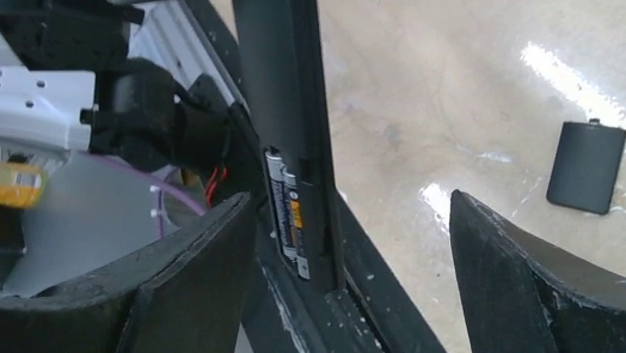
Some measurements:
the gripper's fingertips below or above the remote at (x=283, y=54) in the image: Below.
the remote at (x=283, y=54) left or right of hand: Left.
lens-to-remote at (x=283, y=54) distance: 128 millimetres.
